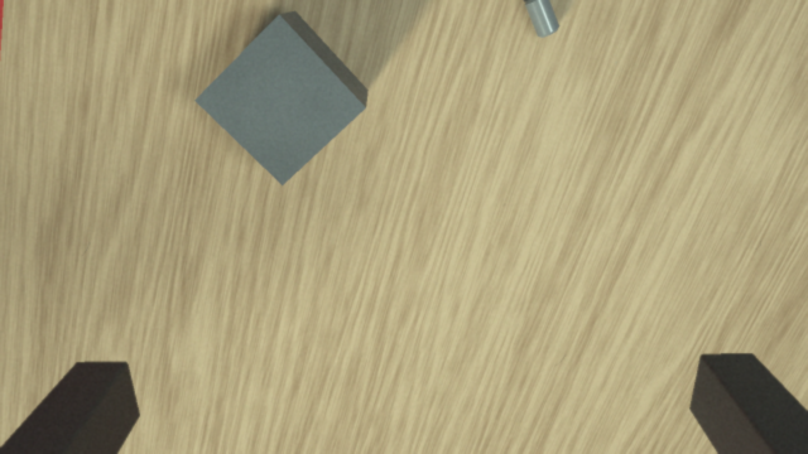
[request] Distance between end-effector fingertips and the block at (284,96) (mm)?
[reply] The fingertips are 128 mm from the block at (284,96).
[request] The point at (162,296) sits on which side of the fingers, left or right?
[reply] Going by the photo, left.
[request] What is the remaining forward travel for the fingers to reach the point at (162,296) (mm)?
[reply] 152 mm forward.
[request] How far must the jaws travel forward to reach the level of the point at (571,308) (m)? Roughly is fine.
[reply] Looks like 0.16 m.
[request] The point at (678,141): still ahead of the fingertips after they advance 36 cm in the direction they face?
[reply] no
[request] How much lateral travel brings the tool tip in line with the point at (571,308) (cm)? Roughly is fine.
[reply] 7 cm right, approximately.
